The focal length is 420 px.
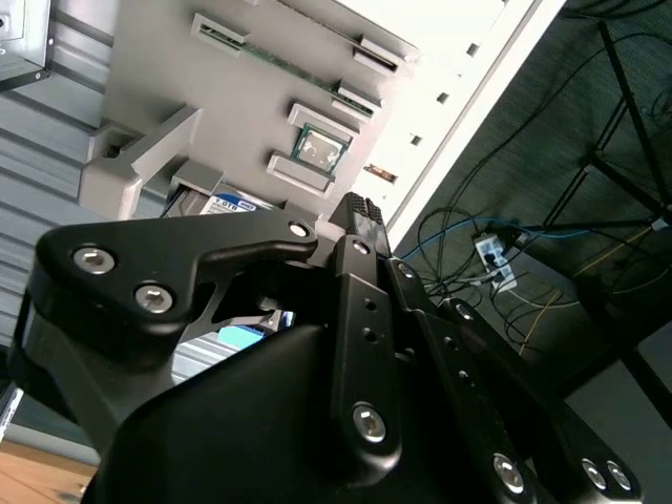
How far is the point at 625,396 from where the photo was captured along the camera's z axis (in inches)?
57.57

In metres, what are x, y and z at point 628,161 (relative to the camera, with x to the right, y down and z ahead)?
(0.844, -0.256, 1.181)

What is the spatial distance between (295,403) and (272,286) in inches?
1.68

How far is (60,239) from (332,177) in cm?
30.0

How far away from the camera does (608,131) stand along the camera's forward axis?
111.4 cm

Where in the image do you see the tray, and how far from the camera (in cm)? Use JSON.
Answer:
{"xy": [200, 85], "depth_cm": 33.0}

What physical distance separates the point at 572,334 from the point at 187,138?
1.62 metres

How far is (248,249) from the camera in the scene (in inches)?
3.85

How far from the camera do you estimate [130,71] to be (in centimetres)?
32.7

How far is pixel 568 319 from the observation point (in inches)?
59.12

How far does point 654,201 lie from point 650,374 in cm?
44.2

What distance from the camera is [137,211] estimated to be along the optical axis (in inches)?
15.91

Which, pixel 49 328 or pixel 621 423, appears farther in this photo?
pixel 621 423

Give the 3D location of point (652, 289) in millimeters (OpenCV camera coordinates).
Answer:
(1094, 135, 1414)

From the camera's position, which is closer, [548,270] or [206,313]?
[206,313]

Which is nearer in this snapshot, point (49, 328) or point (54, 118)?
point (49, 328)

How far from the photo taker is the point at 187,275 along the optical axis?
0.262ft

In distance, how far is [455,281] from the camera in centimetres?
143.0
